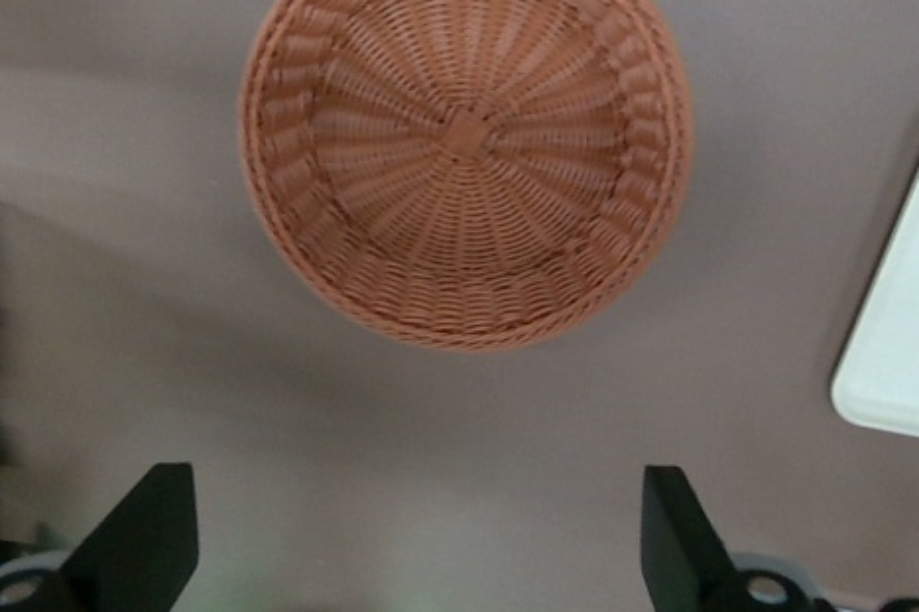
Input: Gripper-to-basket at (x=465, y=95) alignment offset, please.
A: right: 0.003 m, then up: 0.085 m B: right: 0.003 m, then down: 0.085 m
Output: A
Input: What advance is still needed to bring the fingertips level with the basket?
A: 0.627 m B: 0.226 m C: 1.046 m D: 0.376 m
Output: D
